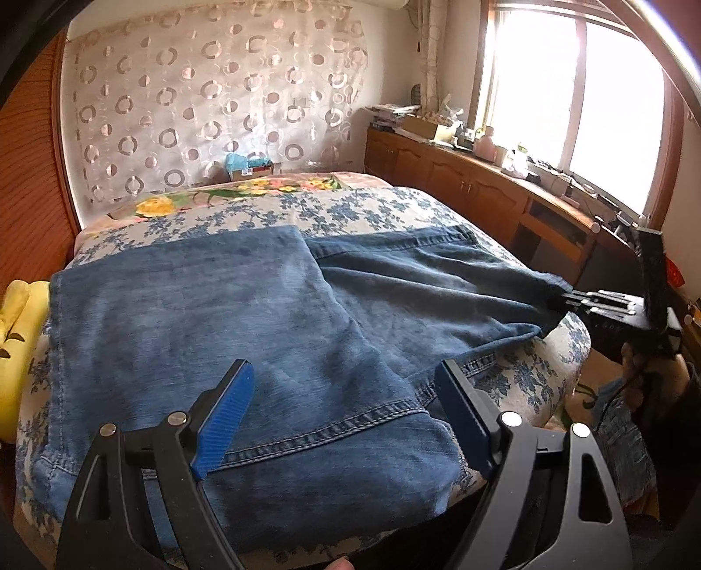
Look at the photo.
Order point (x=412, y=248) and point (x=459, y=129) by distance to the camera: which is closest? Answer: point (x=412, y=248)
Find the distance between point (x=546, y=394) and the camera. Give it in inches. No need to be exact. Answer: 7
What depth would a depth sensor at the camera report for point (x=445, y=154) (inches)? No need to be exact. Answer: 55
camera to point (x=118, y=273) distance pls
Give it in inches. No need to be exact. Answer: 7
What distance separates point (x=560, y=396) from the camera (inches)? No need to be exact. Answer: 7
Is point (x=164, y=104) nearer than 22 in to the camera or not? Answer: No
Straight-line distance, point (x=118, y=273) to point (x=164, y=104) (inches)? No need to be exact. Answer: 73
